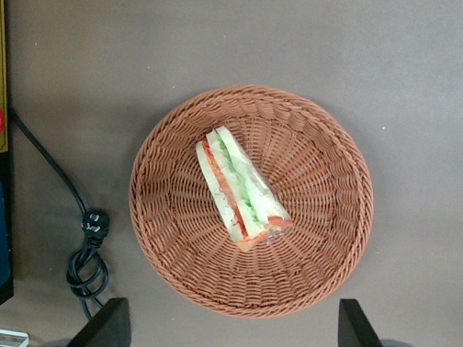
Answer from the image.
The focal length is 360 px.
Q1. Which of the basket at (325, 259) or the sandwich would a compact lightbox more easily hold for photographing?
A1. the sandwich

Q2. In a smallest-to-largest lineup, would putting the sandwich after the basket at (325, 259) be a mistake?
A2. yes

